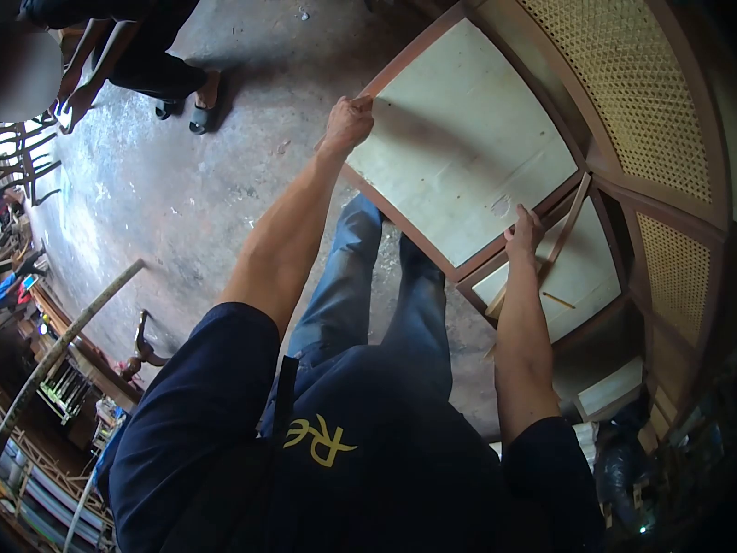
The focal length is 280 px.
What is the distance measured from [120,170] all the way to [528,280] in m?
1.931

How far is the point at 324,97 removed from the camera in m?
0.859

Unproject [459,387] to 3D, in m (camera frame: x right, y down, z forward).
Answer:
(0.597, 0.713, 1.665)

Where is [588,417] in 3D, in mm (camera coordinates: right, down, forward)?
(1339, 851, 1150)

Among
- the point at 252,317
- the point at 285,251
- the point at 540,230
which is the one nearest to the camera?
the point at 252,317

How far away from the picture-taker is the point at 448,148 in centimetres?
51.7

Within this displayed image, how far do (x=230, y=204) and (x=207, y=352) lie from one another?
3.741 feet

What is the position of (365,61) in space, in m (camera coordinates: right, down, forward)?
(0.007, -0.719, 0.750)

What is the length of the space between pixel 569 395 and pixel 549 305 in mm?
701

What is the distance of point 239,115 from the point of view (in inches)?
35.58

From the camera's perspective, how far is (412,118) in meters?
0.487

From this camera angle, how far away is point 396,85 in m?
0.453

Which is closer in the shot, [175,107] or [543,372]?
[543,372]

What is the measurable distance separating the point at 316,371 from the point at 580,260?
720 mm

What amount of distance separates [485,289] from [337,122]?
21.73 inches

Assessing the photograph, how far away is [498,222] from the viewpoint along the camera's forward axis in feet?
1.968

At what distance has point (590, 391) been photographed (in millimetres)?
983

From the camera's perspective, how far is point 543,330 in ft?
1.176

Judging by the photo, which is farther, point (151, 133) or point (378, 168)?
point (151, 133)

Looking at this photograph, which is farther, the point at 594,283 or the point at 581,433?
the point at 581,433

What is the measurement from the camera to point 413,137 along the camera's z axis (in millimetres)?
510

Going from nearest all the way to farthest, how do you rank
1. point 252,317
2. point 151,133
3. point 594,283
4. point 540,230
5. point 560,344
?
1. point 252,317
2. point 540,230
3. point 594,283
4. point 560,344
5. point 151,133

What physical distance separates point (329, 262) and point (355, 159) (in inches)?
10.51
